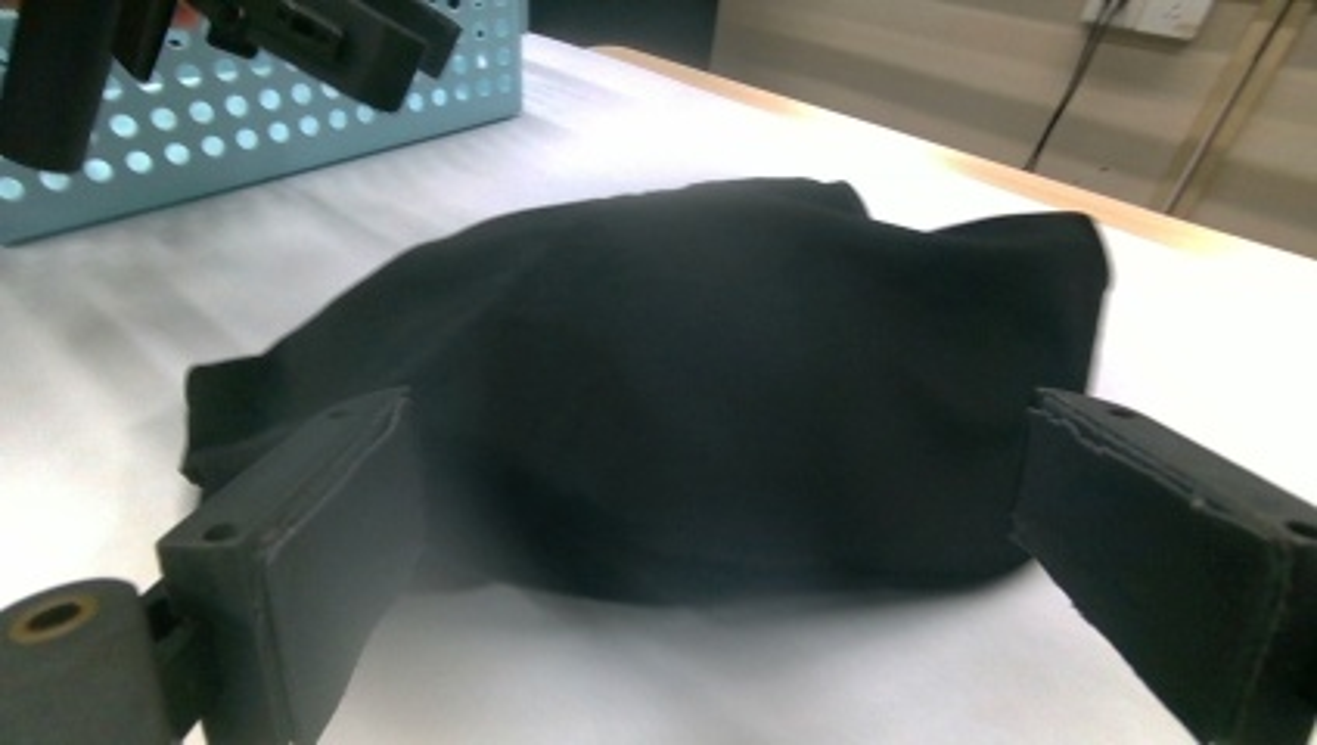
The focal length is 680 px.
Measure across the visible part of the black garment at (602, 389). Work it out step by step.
Physical span ~ 25.0 cm
Opposite edges: (187, 389), (1032, 389)
Span in pixels = 1032 - 187 = 845 px
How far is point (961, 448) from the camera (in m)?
0.18
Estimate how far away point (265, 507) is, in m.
0.06
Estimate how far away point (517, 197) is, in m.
0.34
